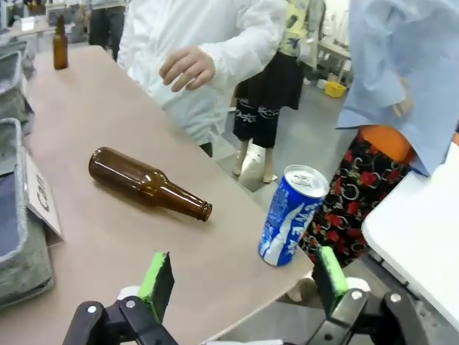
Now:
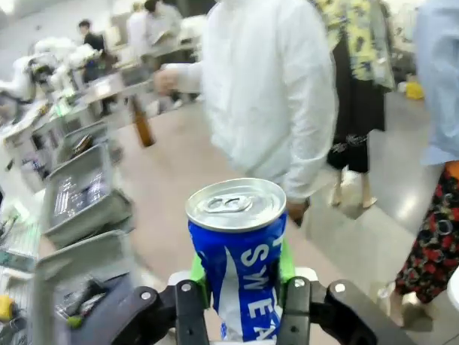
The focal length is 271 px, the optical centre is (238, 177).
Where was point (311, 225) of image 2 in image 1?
hidden
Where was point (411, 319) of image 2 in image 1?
[308, 296]
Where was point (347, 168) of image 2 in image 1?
[252, 141]
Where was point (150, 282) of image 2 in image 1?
[36, 173]
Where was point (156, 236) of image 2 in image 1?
[51, 141]
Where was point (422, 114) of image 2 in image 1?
[335, 112]
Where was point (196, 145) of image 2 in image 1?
[109, 72]
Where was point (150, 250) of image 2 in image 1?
[42, 154]
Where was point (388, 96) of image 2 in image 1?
[306, 88]
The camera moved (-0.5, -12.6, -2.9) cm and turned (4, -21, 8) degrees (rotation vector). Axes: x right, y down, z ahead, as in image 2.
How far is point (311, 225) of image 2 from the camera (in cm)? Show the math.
In image 1: hidden, so can't triangulate
Depth by eye ≈ 169.6 cm
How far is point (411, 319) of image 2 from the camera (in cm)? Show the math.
In image 1: (308, 296)
Lens distortion: too large to triangulate
Depth by eye ≈ 101.1 cm
